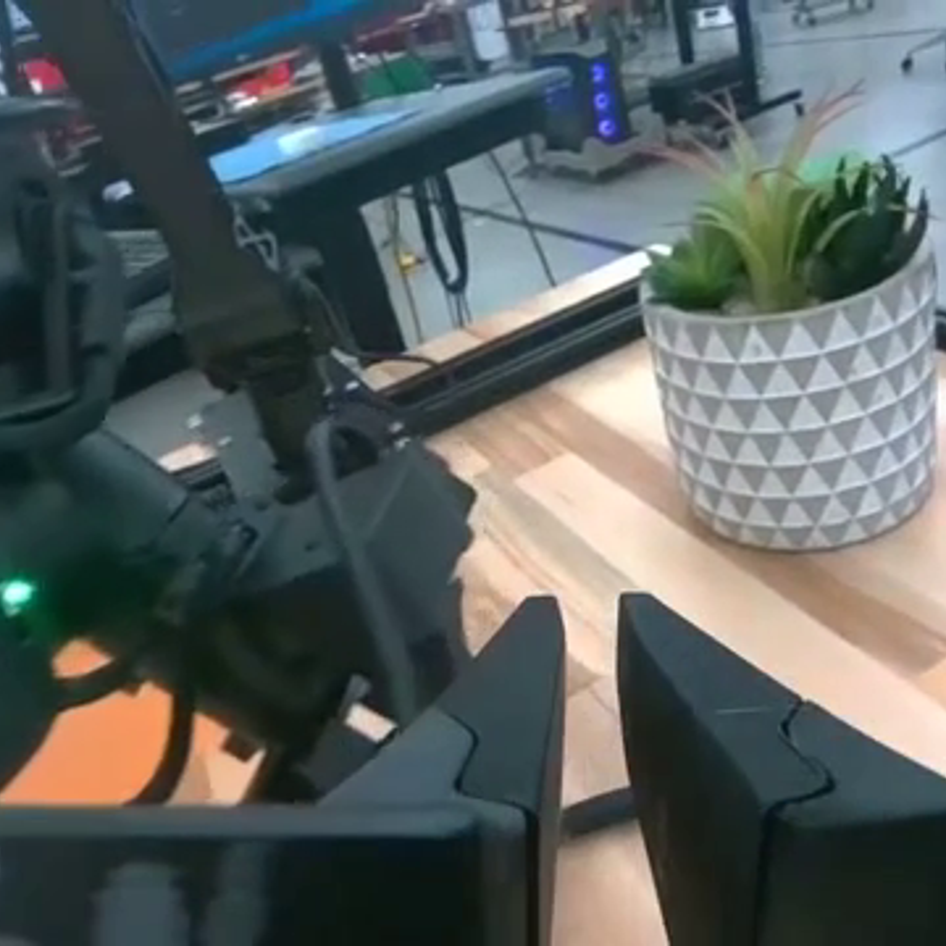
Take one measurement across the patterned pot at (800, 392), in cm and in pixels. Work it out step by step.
Actual size ≈ 12.1 cm
Edges: (670, 438), (933, 386)
Size in pixels = √((933 − 670)² + (438 − 386)²) = 268 px
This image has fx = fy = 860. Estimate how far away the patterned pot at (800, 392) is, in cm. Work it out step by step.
Depth = focal length × actual size / size in pixels = 860 × 12.1 / 268 = 38.8 cm
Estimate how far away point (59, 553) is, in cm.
20.8
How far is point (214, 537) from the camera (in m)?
0.26
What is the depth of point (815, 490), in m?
0.39
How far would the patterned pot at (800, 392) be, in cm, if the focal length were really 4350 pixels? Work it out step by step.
Depth = focal length × actual size / size in pixels = 4350 × 12.1 / 268 = 196.4 cm
